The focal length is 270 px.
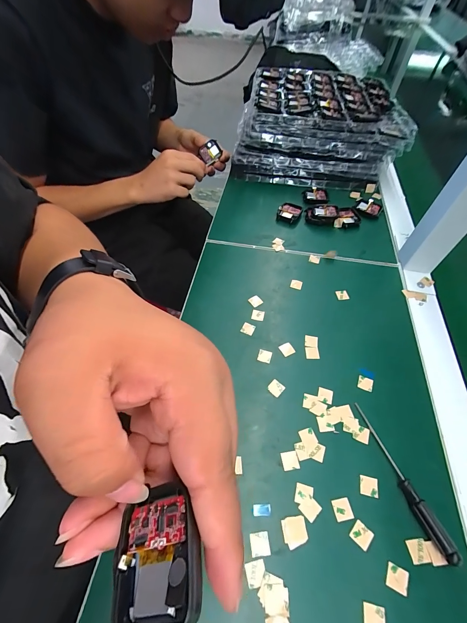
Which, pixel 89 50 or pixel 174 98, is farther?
pixel 174 98

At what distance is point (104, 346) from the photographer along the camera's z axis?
10.6 centimetres

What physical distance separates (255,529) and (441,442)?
200 mm

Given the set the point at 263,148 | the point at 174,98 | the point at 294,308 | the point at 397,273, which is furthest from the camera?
the point at 174,98

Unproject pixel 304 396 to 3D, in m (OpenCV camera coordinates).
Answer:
(0.077, 0.093, 0.299)

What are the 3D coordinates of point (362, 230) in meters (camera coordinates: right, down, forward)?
(0.215, -0.135, 0.460)

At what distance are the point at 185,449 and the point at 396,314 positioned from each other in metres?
0.363

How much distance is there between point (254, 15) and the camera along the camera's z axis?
13.48 inches

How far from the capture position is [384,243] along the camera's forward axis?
440mm

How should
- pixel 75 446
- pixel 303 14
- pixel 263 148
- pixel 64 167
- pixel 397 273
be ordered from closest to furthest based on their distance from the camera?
1. pixel 75 446
2. pixel 397 273
3. pixel 263 148
4. pixel 64 167
5. pixel 303 14

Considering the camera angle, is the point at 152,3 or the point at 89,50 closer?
the point at 152,3

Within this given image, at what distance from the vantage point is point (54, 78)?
442 mm

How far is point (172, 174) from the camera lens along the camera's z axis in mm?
513

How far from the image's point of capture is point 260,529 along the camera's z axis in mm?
233

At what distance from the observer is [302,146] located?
490 millimetres

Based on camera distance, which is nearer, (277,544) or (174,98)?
(277,544)

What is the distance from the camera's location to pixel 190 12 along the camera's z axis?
0.399 m

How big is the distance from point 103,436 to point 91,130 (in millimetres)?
622

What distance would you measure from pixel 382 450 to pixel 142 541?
24.7 centimetres

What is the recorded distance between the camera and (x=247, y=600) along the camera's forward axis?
0.677 feet

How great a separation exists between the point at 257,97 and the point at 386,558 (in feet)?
2.258

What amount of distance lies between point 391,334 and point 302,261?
15.9cm

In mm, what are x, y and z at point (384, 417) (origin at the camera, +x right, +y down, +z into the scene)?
(158, 111, 288)
